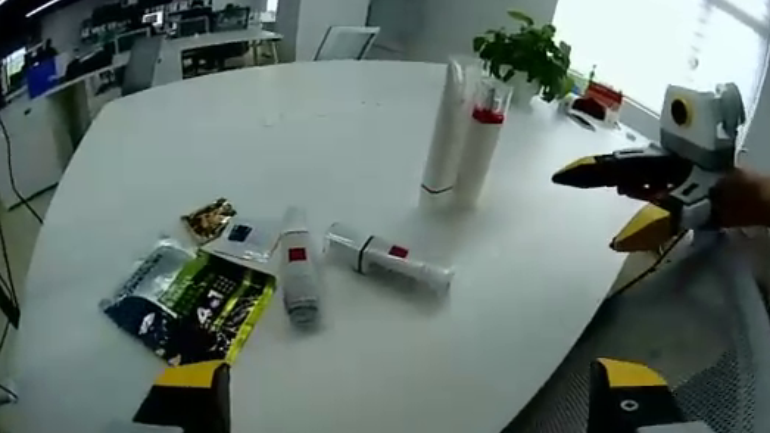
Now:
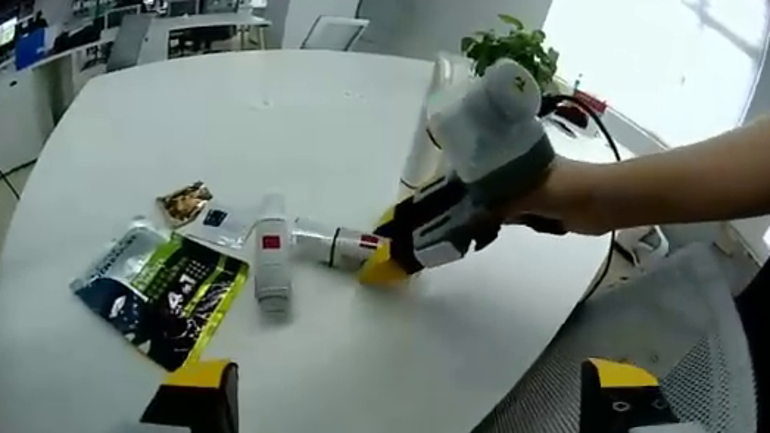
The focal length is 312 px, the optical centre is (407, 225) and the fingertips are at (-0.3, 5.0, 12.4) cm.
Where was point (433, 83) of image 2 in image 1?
[447, 86]
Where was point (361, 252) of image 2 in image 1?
[388, 261]
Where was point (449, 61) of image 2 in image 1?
[461, 63]
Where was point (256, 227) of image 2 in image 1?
[281, 240]
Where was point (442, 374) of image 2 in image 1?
[473, 378]
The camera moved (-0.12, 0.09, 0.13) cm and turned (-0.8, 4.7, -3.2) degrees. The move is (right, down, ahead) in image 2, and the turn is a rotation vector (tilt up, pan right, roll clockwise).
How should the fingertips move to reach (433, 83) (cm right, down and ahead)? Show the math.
In image 1: (447, 86)
Lens distortion: small
Without the rotation = (447, 86) rotated by (0.8, -4.7, 3.2) degrees = (429, 84)
Disparity in x = 429 - 433 = -4 px, too small to triangulate
Depth ≈ 28.3 cm
Right of the camera ≈ 2.5 cm
Down from the camera ≈ -14.0 cm
Offset = (right, down, depth) - fingertips = (2.5, -14.0, 28.3) - (-0.3, 5.0, 12.4) = (2.8, -19.0, 15.9) cm
If I closed now, would that point be between the fingertips? no
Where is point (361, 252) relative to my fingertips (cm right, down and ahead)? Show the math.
In image 1: (388, 261)
Lens distortion: small
Without the rotation = (388, 261) rotated by (0.8, -4.7, 3.2) degrees = (360, 255)
Disparity in y = 255 - 252 = 3 px, too small to triangulate
Depth ≈ 26.8 cm
Right of the camera = (x - centre x) · depth / focal length = (361 - 407) · 26.8 / 312 = -4.0 cm
Down from the camera = (y - centre y) · depth / focal length = (252 - 225) · 26.8 / 312 = 2.3 cm
Offset = (right, down, depth) - fingertips = (-4.0, 2.3, 26.8) - (-0.3, 5.0, 12.4) = (-3.7, -2.7, 14.4) cm
If I closed now, would that point be between the fingertips? no
